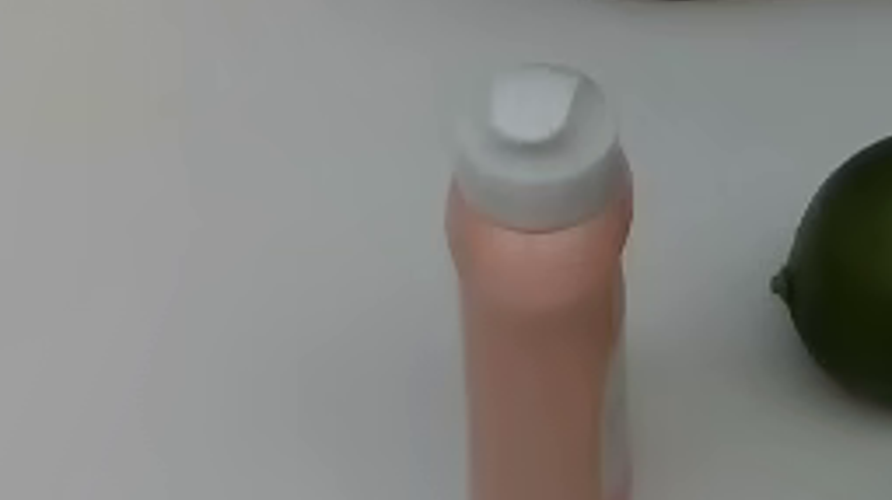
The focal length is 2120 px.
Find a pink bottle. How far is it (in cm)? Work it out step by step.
Position in the image: (543, 187)
Edges: (463, 319), (620, 319)
Span in pixels = 620 - 463 = 157 px
Physical span ≈ 2.8 cm
Distance from the camera = focal length × physical span / span in pixels = 2120 × 2.8 / 157 = 37.8 cm
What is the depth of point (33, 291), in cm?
48.2
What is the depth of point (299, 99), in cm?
52.1
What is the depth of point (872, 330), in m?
0.442
